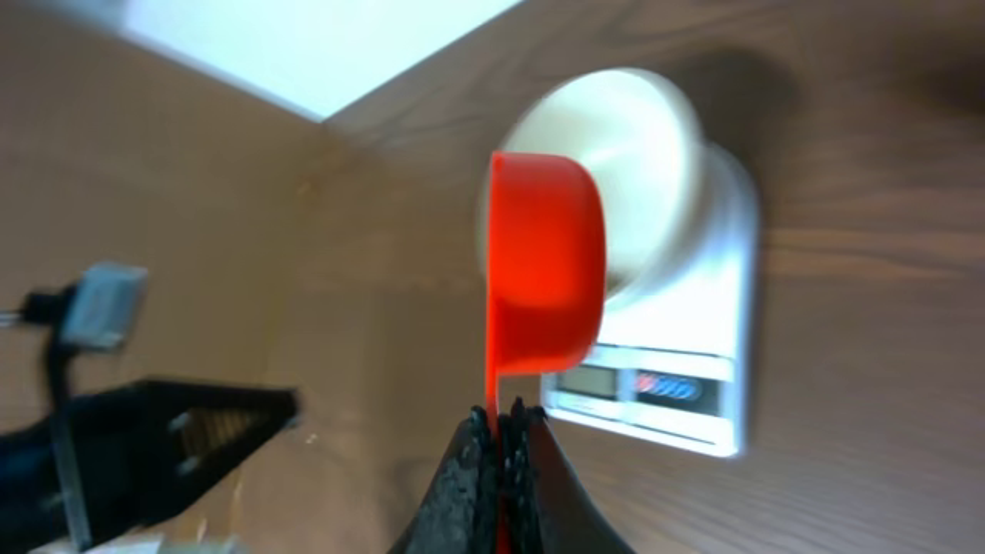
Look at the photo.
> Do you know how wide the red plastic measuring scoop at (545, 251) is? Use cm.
2.3 cm
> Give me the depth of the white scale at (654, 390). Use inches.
13.4 in
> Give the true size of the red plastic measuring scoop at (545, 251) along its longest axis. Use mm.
44 mm
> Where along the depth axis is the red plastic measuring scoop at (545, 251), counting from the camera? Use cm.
9.3 cm
